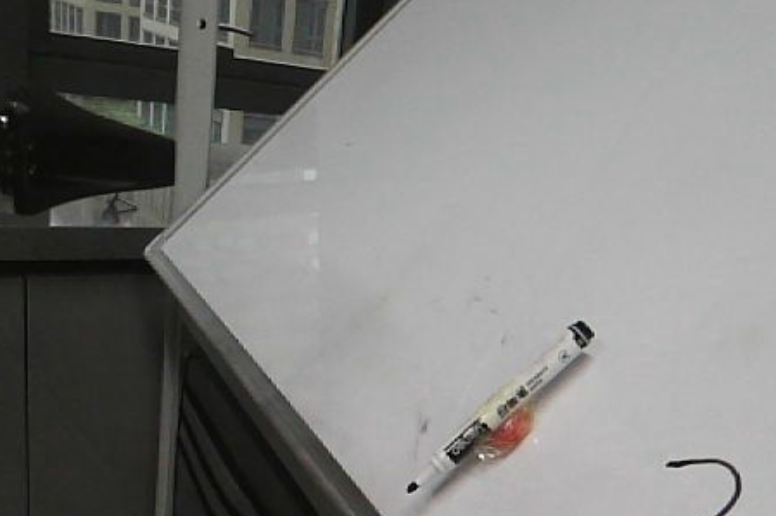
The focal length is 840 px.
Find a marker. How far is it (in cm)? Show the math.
Location: (566, 351)
Edge pixels: (409, 490), (588, 328)
Size in pixels = √((588 - 409)² + (490 - 328)²) = 241 px
Actual size ≈ 13.8 cm
Distance from the camera = focal length × actual size / size in pixels = 840 × 13.8 / 241 = 48.1 cm
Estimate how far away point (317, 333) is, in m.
0.656
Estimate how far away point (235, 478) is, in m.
0.833
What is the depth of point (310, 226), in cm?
76.6
